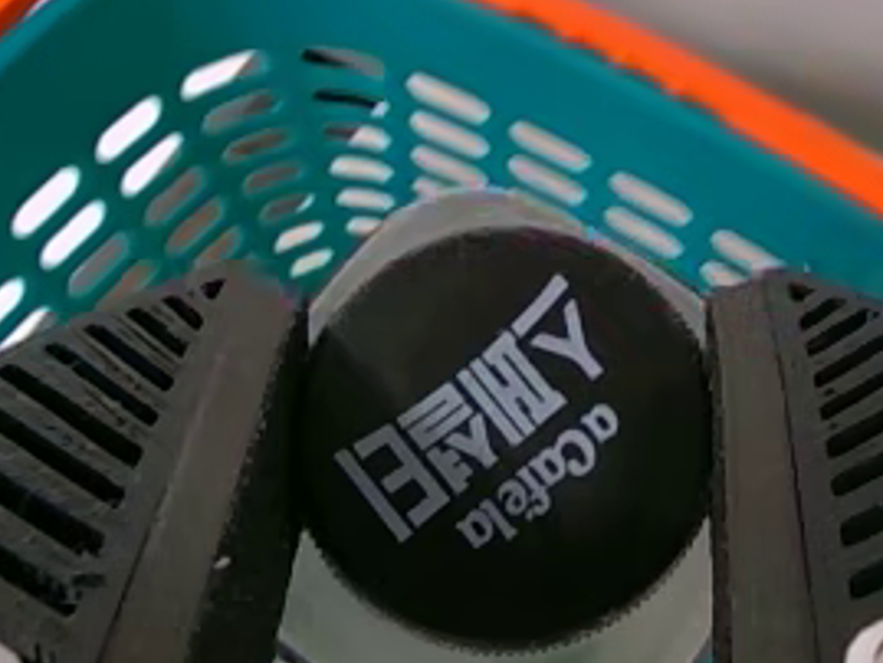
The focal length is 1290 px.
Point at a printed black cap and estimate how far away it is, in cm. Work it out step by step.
Position in the image: (503, 434)
Opposite edges: (505, 228), (505, 644)
Size in the image = 644 - 228 = 416 px
Actual size ≈ 3.7 cm
Depth = focal length · actual size / size in the image = 1290 · 3.7 / 416 = 11.5 cm
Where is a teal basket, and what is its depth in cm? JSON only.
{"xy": [234, 93], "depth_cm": 38.2}
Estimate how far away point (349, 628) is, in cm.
13.3
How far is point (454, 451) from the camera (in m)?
0.11
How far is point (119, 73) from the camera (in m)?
0.34
